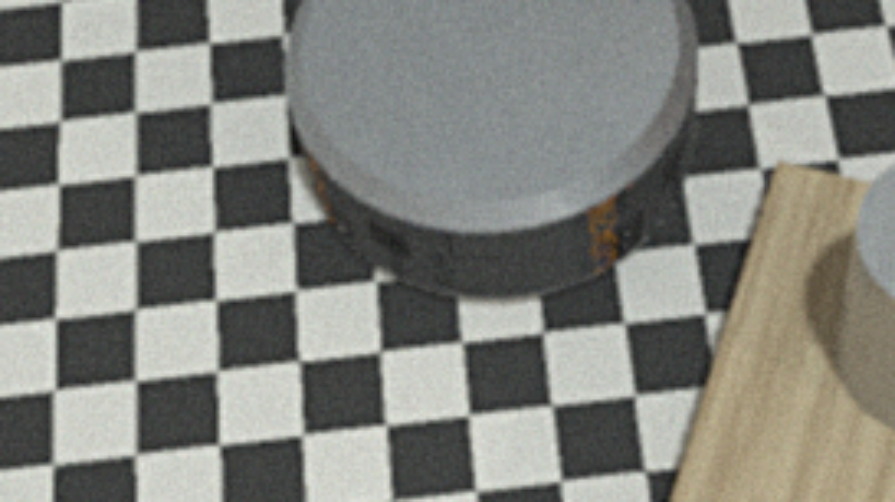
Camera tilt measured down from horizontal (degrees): 58°
